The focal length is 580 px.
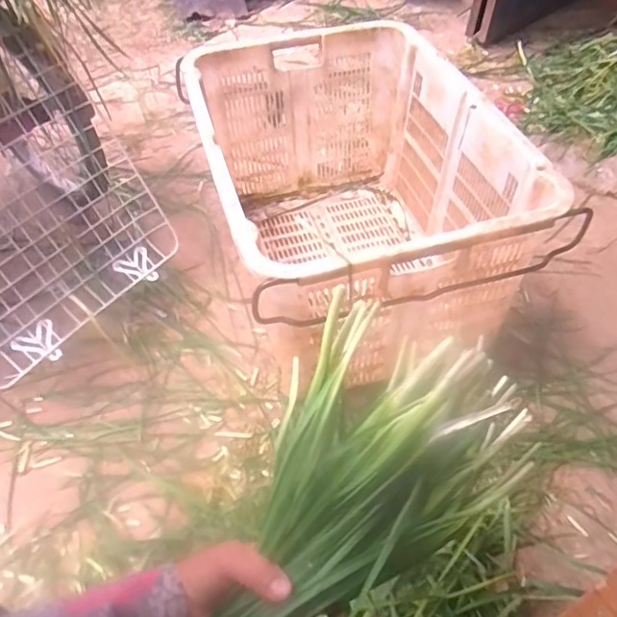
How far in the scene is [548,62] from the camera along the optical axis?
75.05 inches

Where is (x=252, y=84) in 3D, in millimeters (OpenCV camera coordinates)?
(-125, -497, 1278)

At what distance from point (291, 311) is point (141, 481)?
41.2 centimetres

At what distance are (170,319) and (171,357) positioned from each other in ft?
0.34

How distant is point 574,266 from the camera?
51.04 inches

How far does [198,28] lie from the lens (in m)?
2.24

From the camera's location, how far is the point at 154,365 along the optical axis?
112.9 cm

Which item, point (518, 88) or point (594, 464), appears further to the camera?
point (518, 88)

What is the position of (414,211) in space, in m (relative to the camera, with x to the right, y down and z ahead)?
(0.255, -0.232, 1.384)

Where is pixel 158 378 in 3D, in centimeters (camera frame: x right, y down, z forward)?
(-28.9, 13.4, 111.0)

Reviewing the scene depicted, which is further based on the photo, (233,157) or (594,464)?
(233,157)

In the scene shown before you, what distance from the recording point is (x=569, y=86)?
69.05 inches

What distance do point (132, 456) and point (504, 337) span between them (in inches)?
29.36

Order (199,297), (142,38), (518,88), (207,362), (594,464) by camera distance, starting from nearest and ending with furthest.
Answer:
1. (594,464)
2. (207,362)
3. (199,297)
4. (518,88)
5. (142,38)

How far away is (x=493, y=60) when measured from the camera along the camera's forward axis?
199.2 cm

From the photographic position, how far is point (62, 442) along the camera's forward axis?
3.343ft

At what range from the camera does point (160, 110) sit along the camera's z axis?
1.77m

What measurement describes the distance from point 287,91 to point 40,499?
3.208 ft

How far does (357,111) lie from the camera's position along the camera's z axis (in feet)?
4.63

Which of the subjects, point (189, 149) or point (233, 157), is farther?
point (189, 149)

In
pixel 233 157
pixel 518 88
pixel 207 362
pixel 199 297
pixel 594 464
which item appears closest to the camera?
pixel 594 464

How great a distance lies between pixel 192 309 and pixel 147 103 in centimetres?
88.2

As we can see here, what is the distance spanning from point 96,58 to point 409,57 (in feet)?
4.63
